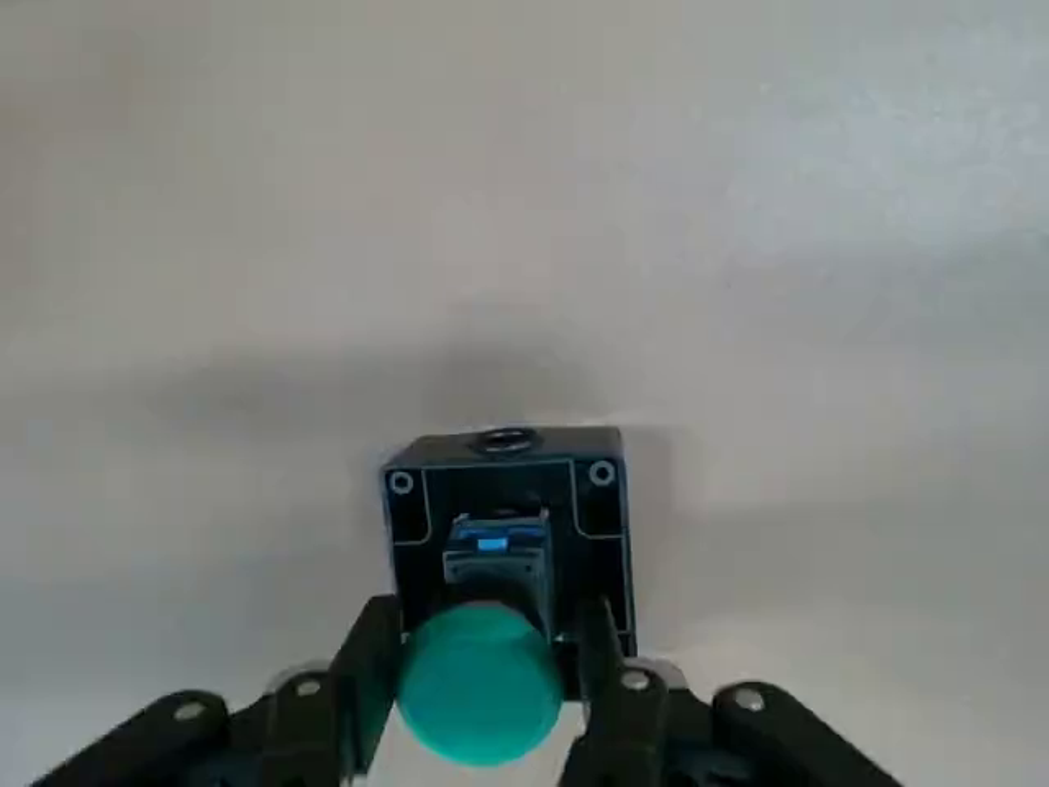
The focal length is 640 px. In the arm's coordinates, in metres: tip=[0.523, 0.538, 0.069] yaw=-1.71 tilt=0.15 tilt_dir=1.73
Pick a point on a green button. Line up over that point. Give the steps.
Green button: pixel (482, 686)
Spot straight below the gripper: (491, 618)
Error right in the picture ≈ 0.003 m
Error up in the picture ≈ -0.002 m
Picture right, in the arm's axes = (cos(yaw), sin(yaw)) = (cos(-1.71), sin(-1.71)) = (-0.139, -0.990)
Picture up, in the arm's axes = (-sin(yaw), cos(yaw)) = (0.990, -0.139)
Move = error right * picture right + error up * picture up = 0.003 * (-0.139, -0.990) + (-0.002) * (0.990, -0.139) = (-0.002, -0.003) m
Target = tip + move = (0.523, 0.538) + (-0.002, -0.003) = (0.521, 0.535) m
Length of the move = sqrt((-0.002)^2 + (-0.003)^2) = 0.004 m
Already lined up (within 0.02 m)? 0.004 < 0.02, so yes
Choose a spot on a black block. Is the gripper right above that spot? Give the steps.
Black block: pixel (508, 477)
Spot straight below the gripper: (491, 618)
Error right in the picture ≈ 0.000 m
Error up in the picture ≈ 0.028 m
Picture right, in the arm's axes = (cos(yaw), sin(yaw)) = (cos(-1.71), sin(-1.71)) = (-0.139, -0.990)
Picture up, in the arm's axes = (-sin(yaw), cos(yaw)) = (0.990, -0.139)
Move = error right * picture right + error up * picture up = 0.000 * (-0.139, -0.990) + 0.028 * (0.990, -0.139) = (0.028, -0.004) m
Target = tip + move = (0.523, 0.538) + (0.028, -0.004) = (0.551, 0.534) m
Length of the move = sqrt(0.028^2 + (-0.004)^2) = 0.028 m
Lined up (within 0.02 m)? 0.028 >= 0.02, so no
